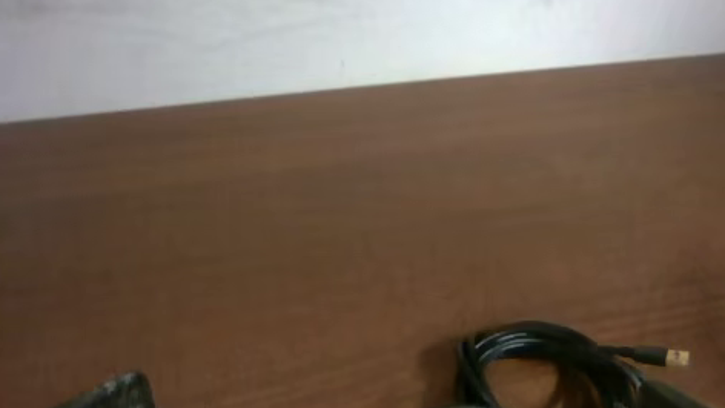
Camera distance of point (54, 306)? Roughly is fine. Point (54, 306) sits 16 inches from the camera.
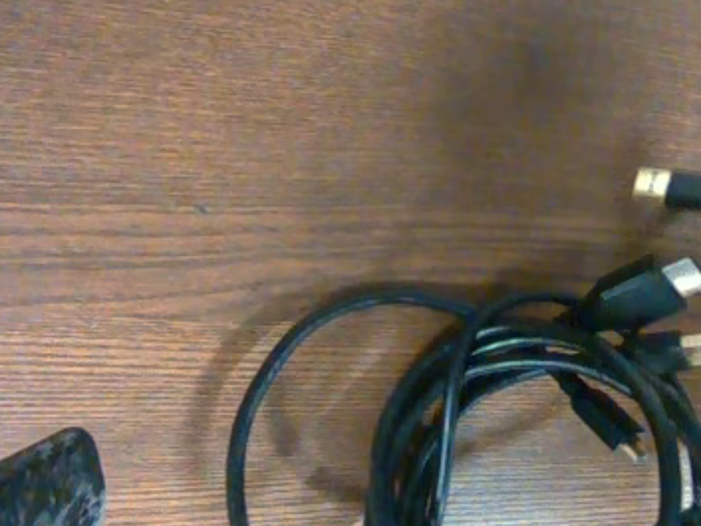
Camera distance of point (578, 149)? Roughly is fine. Point (578, 149) sits 10 inches from the camera.
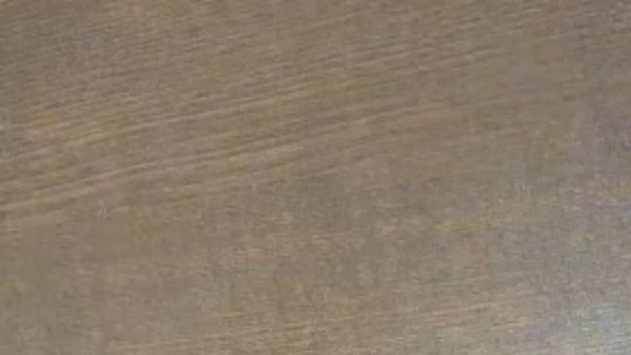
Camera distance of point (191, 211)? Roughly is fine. Point (191, 211) sits 12 inches from the camera.
